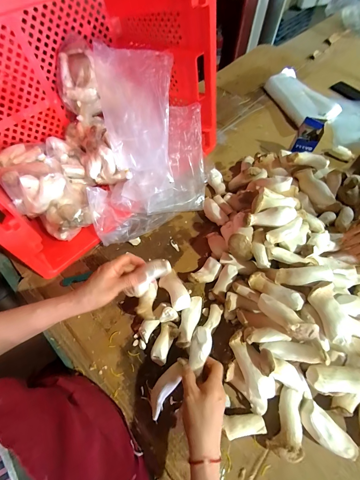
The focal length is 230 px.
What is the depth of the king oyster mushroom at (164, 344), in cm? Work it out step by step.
Edges: (172, 322), (156, 363)
Physical size: about 9.0 cm
Size in the image = sqrt((172 - 156)^2 + (363 - 322)^2) = 44 px
Depth = focal length * physical size / size in the image = 230 * 9.0 / 44 = 47.0 cm
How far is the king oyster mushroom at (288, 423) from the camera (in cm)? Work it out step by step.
Edges: (300, 393), (282, 458)
Physical size: about 11.4 cm
Size in the image = sqrt((300 - 282)^2 + (458 - 393)^2) = 67 px
Depth = focal length * physical size / size in the image = 230 * 11.4 / 67 = 39.1 cm
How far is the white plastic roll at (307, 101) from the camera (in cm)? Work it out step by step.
Edges: (271, 76), (331, 121)
Physical size: about 29.1 cm
Size in the image = sqrt((331 - 271)^2 + (121 - 76)^2) = 75 px
Depth = focal length * physical size / size in the image = 230 * 29.1 / 75 = 89.2 cm
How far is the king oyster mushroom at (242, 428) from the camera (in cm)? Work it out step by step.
Edges: (222, 429), (264, 420)
Physical size: about 7.3 cm
Size in the image = sqrt((264 - 222)^2 + (429 - 420)^2) = 43 px
Depth = focal length * physical size / size in the image = 230 * 7.3 / 43 = 39.0 cm
